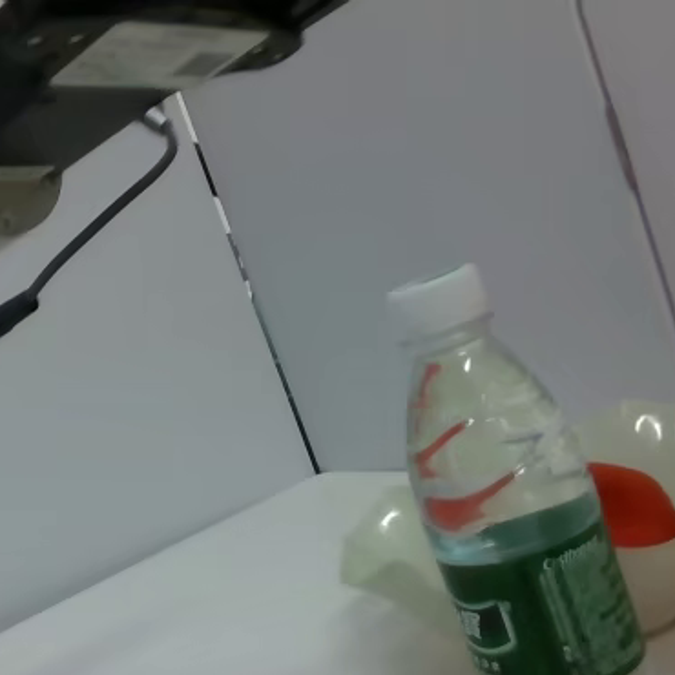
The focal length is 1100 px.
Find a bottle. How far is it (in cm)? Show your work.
Location: (504, 488)
Edge pixels: (432, 550), (595, 494)
Size in pixels = sqrt((595 - 432)**2 + (550 - 494)**2) = 172 px
Real size ~ 5.8 cm
Depth = focal length * real size / size in pixels = 1100 * 5.8 / 172 = 37.1 cm
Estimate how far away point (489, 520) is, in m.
0.37
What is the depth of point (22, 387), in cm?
88.2
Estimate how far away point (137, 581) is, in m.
0.85
